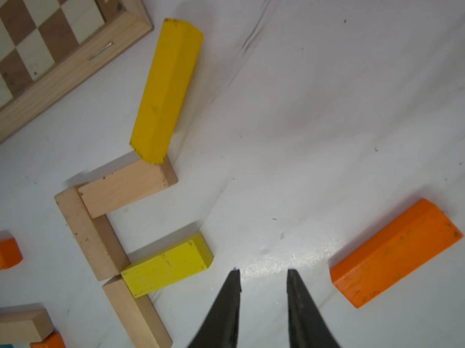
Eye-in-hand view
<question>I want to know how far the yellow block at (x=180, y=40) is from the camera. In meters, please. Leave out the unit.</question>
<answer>0.127</answer>
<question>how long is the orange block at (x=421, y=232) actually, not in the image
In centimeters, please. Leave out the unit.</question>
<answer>8.8</answer>
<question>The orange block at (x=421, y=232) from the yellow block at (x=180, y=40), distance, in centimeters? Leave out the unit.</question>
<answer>20.0</answer>
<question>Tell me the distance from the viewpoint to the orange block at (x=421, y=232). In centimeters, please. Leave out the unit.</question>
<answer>13.5</answer>
